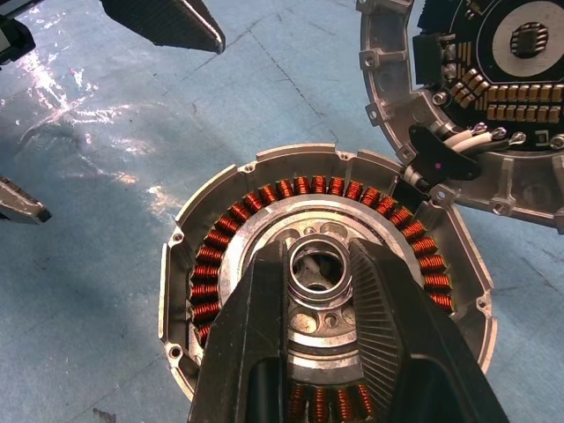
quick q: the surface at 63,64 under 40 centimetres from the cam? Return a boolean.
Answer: True
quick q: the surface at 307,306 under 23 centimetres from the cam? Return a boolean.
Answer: True
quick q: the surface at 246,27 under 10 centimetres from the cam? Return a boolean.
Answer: False
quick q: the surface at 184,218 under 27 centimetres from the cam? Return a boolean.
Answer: True
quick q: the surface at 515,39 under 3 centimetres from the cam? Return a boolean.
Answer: False
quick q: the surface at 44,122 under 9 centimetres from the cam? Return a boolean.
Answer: False
